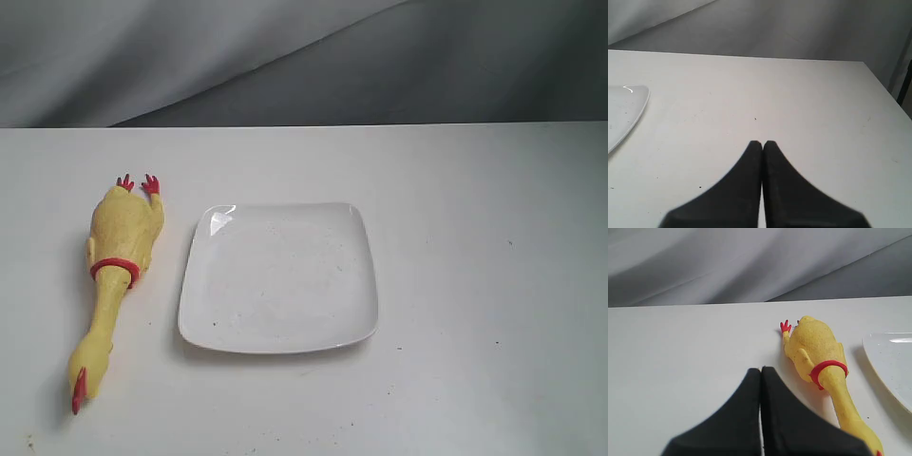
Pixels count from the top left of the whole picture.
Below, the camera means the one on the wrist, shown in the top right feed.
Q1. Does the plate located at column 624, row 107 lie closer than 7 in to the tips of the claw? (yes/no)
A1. no

